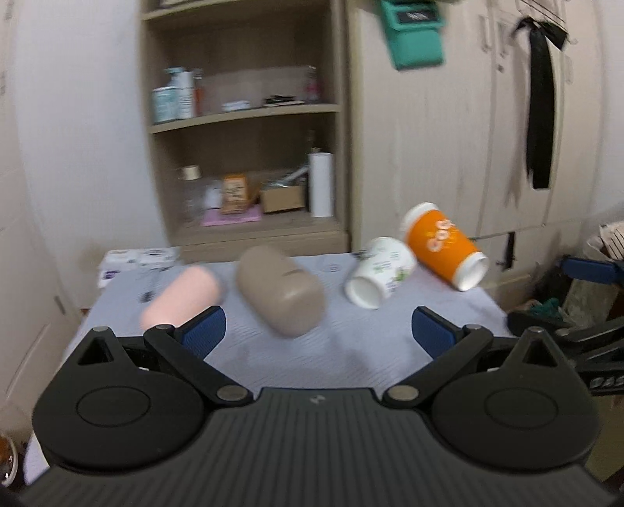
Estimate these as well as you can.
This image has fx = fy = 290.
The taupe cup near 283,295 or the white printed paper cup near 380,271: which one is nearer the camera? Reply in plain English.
The taupe cup is nearer the lens.
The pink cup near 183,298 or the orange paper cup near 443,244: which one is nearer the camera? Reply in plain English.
The pink cup is nearer the lens.
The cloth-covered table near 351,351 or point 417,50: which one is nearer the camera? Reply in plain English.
The cloth-covered table near 351,351 is nearer the lens.
